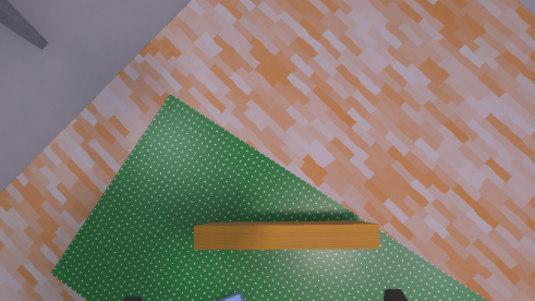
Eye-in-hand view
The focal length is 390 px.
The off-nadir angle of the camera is 9 degrees.
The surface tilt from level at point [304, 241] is 0 degrees.
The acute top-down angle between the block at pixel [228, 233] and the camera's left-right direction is 1 degree.
